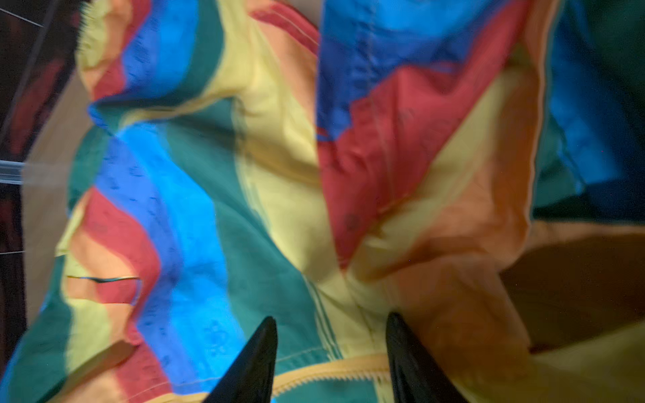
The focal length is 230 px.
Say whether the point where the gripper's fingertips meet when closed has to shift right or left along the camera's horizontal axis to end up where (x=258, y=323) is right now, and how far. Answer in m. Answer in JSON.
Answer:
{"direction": "left", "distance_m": 0.037}

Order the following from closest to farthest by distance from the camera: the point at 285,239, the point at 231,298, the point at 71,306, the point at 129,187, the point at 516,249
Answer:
1. the point at 516,249
2. the point at 285,239
3. the point at 231,298
4. the point at 129,187
5. the point at 71,306

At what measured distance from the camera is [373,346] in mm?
99

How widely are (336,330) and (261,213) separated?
0.064 m

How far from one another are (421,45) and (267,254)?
0.133 m

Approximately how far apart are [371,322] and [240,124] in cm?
13.4

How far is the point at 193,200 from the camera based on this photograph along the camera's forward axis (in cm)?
15.6

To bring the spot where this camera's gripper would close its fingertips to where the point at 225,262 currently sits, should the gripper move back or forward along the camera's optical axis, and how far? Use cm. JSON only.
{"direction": "forward", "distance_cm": 4.1}

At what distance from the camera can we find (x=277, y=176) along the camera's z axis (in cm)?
11.5

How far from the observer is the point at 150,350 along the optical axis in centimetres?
16.8

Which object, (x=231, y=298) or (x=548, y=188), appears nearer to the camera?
(x=548, y=188)

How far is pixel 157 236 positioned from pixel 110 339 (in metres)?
0.154

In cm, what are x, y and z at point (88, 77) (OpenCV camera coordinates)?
(-34.1, -16.2, 32.1)

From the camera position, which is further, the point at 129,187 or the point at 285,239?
the point at 129,187

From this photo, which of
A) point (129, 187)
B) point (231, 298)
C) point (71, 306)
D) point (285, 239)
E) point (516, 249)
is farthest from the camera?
point (71, 306)

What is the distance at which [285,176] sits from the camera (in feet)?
0.374

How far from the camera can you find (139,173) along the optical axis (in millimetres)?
185

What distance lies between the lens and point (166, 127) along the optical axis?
15.2 centimetres

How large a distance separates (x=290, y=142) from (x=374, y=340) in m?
0.102

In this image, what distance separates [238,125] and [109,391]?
9.22 inches

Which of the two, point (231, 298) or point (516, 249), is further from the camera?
point (231, 298)

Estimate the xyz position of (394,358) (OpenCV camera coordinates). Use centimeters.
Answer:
(2.4, 5.5, 8.3)

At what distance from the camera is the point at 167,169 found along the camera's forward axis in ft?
0.539

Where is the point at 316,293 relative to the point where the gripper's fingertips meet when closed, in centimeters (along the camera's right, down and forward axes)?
(-0.5, -0.8, 1.4)

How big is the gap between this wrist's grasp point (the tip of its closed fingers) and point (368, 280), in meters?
0.025

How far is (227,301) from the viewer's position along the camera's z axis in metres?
0.131

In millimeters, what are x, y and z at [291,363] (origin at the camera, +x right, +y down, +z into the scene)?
(-19, 77, 113)
